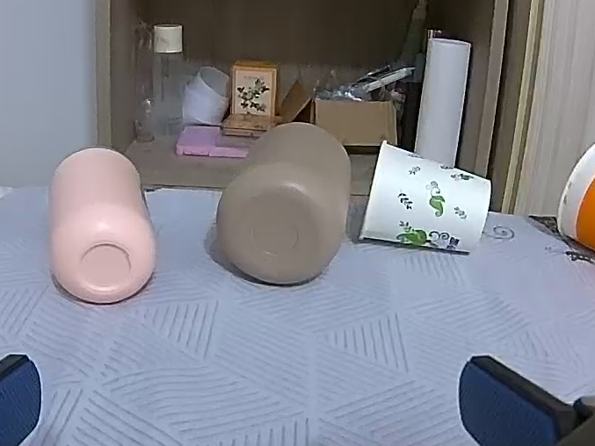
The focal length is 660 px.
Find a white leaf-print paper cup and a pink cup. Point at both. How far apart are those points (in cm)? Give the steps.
White leaf-print paper cup: pixel (429, 210), depth ≈ 41.8 cm
Pink cup: pixel (99, 238), depth ≈ 33.8 cm
Difference across the image ≈ 19.7 cm
Depth difference = 41.8 - 33.8 = 8.0 cm
Straight-line distance = sqrt(difference across the image^2 + depth difference^2) = sqrt(19.7^2 + 8.0^2) = 21.3 cm
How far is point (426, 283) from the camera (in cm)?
39.9
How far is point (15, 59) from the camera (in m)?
1.126
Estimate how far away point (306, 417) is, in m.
0.279
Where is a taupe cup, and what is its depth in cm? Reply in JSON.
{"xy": [284, 216], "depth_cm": 36.6}
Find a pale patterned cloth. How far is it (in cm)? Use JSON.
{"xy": [235, 370], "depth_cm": 31.2}
